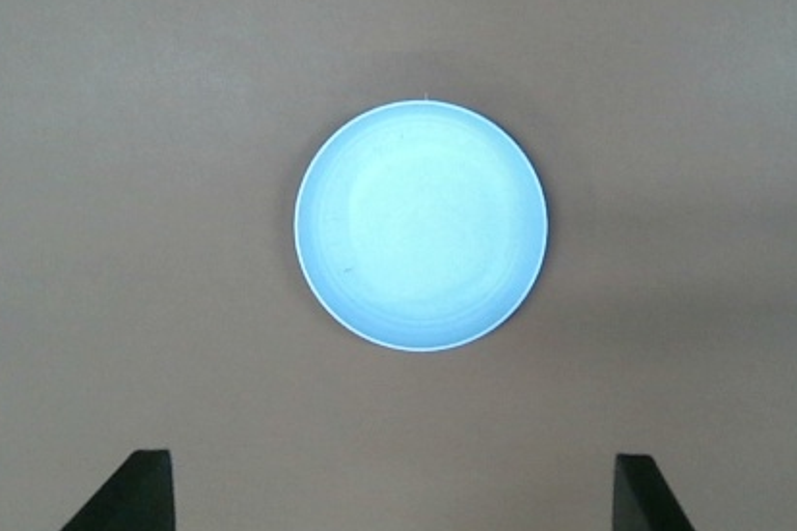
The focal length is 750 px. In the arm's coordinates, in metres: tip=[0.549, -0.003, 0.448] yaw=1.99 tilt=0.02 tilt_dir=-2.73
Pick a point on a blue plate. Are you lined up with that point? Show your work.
Blue plate: at (419, 224)
Going straight down, the gripper lands at: (428, 251)
Error right in the image ≈ -0.007 m
Error up in the image ≈ 0.022 m
Image right, in the arm's axes = (cos(yaw), sin(yaw)) = (cos(1.99), sin(1.99)) = (-0.407, 0.913)
Image up, in the arm's axes = (-sin(yaw), cos(yaw)) = (-0.913, -0.407)
Move = error right * image right + error up * image up = -0.007 * (-0.407, 0.913) + 0.022 * (-0.913, -0.407) = (-0.017, -0.015) m
New position = tip + move = (0.549, -0.003) + (-0.017, -0.015) = (0.532, -0.018) m
Distance to move = sqrt((-0.017)^2 + (-0.015)^2) = 0.023 m
Lined up (within 0.02 m)? 0.023 >= 0.02, so no
